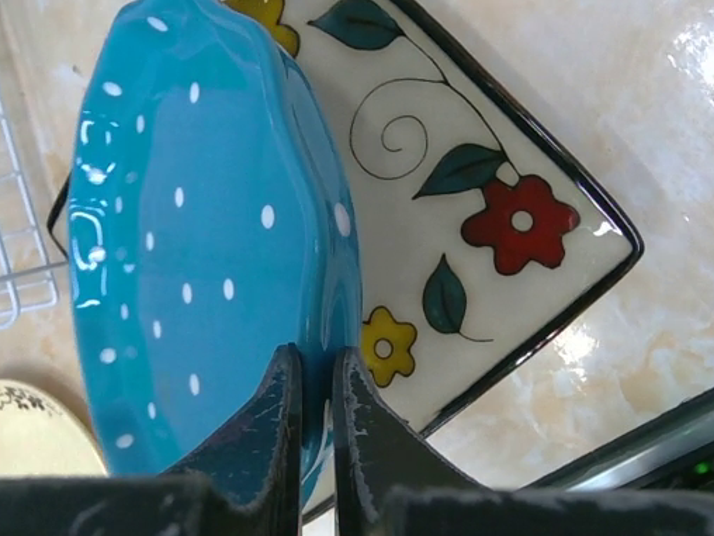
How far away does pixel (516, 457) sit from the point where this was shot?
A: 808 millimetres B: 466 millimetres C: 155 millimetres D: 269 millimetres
D
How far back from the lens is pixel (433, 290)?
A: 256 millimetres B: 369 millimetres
A
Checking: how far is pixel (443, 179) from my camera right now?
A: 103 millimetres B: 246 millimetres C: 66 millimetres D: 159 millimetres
B
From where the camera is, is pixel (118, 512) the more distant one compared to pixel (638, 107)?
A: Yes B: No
B
